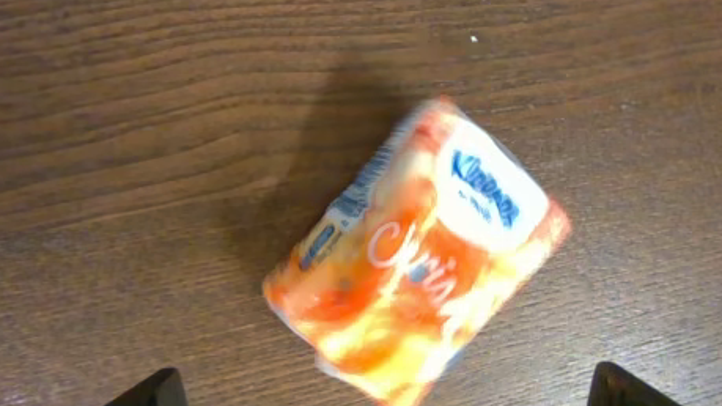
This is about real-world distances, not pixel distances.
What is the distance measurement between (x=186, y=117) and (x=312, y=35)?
0.046 metres

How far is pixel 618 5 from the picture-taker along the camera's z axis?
175mm

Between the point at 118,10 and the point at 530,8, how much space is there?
0.129 meters

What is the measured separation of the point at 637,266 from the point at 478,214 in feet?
0.267

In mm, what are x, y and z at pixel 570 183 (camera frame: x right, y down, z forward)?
(72, -7, 172)

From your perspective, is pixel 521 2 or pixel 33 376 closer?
pixel 33 376

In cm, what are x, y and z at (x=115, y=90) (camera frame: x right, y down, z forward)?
(-7.1, -3.3, 15.2)

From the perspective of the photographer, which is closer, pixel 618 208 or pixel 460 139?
pixel 460 139

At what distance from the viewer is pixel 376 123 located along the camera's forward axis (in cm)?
16.3

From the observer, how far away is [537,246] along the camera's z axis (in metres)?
0.139

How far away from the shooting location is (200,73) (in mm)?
156

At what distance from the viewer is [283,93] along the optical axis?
0.159m

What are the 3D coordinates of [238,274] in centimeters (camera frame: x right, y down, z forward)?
(-3.7, 2.2, 15.7)

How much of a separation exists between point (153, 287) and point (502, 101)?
0.124 metres

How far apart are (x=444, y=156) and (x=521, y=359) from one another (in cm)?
8.0

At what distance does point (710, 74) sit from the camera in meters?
0.180

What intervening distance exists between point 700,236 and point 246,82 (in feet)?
0.551

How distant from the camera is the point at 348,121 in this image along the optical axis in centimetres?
16.2

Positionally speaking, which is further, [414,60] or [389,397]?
[414,60]

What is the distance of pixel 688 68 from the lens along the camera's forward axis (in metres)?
0.179

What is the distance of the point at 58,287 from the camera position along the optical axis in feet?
0.492
